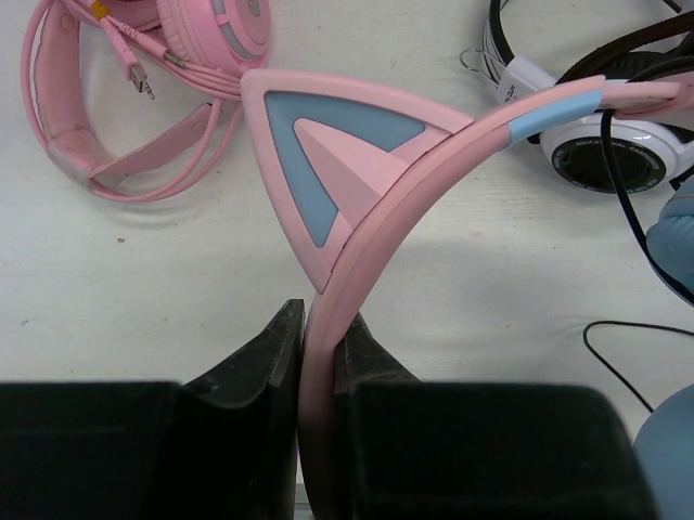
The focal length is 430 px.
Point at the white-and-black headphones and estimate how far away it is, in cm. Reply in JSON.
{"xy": [654, 152], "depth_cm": 24.7}
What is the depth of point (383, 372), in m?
0.09
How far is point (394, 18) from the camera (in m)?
0.34
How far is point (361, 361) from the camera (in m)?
0.09
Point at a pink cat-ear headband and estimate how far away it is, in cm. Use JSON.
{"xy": [358, 156], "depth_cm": 9.7}
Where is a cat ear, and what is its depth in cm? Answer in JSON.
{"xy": [336, 138], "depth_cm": 9.6}
